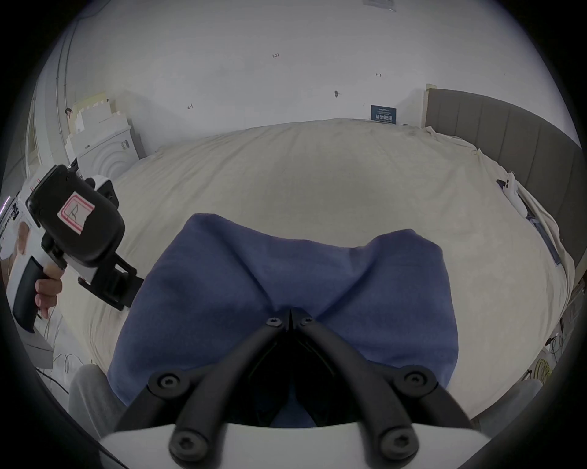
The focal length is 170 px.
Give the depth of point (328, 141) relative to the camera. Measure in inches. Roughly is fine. 17 in
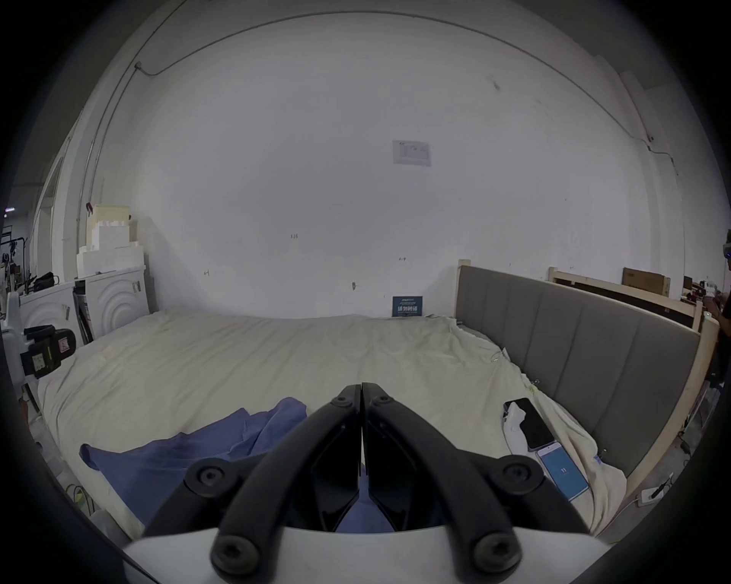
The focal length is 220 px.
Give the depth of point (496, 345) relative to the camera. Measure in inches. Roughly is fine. 27 in
